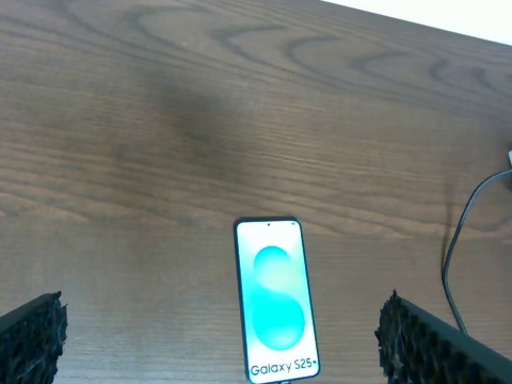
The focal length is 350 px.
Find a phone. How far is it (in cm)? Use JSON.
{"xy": [276, 305], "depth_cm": 34.9}
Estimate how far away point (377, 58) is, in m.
0.504
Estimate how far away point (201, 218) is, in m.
0.363
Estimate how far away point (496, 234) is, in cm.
46.1
